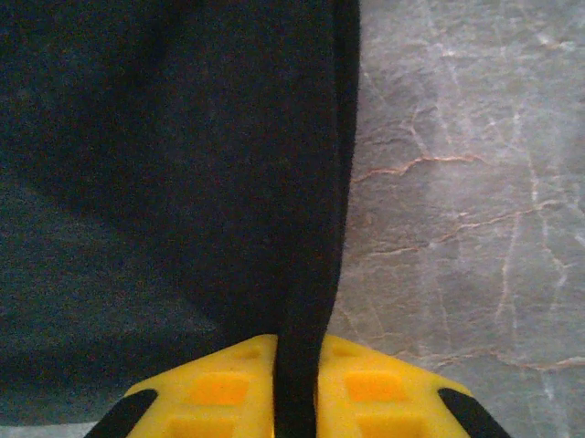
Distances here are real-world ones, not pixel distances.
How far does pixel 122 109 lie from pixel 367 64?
0.205 ft

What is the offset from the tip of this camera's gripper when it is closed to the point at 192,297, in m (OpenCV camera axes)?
(-0.029, -0.012, 0.006)

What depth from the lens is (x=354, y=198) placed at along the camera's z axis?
88 millimetres

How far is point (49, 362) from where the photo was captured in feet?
0.36

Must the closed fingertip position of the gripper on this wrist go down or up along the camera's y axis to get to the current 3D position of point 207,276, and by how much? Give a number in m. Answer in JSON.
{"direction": "up", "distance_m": 0.019}

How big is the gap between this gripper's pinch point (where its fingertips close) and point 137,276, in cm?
5.0

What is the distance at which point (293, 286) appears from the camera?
0.09m

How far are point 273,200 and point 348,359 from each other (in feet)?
0.13

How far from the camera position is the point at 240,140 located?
8.8cm

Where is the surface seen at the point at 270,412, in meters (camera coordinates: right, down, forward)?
(-0.004, 0.033, 0.060)

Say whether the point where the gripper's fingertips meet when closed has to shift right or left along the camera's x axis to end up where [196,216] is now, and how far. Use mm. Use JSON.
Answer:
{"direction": "left", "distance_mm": 27}

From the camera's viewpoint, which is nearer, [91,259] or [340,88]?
[340,88]

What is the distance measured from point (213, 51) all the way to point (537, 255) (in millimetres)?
91

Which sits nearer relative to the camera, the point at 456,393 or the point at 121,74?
the point at 456,393

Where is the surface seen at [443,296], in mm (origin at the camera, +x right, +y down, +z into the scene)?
(37, 20, 90)

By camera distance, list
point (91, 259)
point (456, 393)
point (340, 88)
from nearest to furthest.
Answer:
1. point (456, 393)
2. point (340, 88)
3. point (91, 259)

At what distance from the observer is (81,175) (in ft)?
0.32

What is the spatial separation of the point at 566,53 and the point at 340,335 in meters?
0.08

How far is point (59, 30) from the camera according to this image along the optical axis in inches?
3.49

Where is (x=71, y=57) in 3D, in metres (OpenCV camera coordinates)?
(-0.056, -0.040, 0.089)

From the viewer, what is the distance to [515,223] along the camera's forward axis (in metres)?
0.08

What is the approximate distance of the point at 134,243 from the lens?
0.10 m

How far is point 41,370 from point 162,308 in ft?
0.16

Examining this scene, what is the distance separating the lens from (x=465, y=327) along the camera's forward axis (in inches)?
3.57

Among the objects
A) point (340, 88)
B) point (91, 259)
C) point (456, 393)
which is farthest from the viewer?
point (91, 259)

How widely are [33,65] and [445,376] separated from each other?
0.14m
